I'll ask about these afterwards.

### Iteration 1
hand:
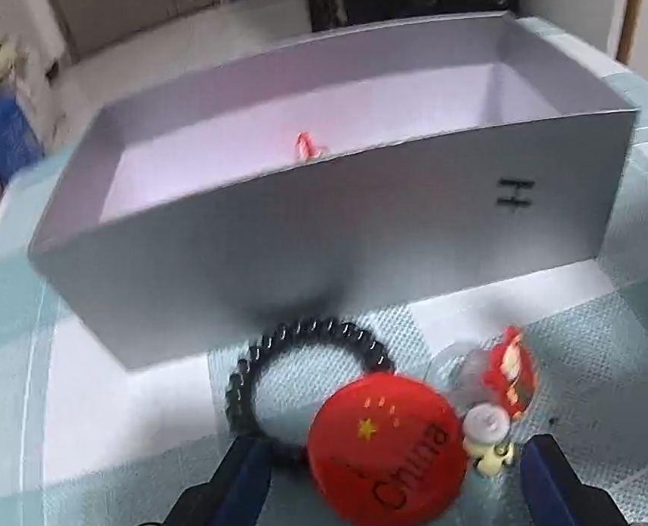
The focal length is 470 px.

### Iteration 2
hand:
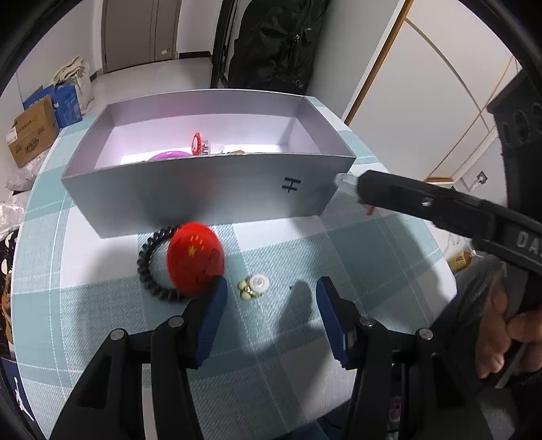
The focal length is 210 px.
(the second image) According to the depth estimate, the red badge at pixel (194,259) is 0.108 meters from the camera.
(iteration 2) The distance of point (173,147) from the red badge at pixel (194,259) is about 0.127 meters.
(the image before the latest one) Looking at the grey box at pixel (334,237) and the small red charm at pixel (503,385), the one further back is the grey box.
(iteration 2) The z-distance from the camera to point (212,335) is 0.082 meters.
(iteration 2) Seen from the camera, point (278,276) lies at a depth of 0.135 meters.
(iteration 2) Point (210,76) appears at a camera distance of 1.278 meters.
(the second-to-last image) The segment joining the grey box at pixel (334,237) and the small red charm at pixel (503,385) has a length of 0.060 meters.
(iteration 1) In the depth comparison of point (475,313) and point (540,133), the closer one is point (540,133).
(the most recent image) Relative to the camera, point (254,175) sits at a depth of 0.113 meters.
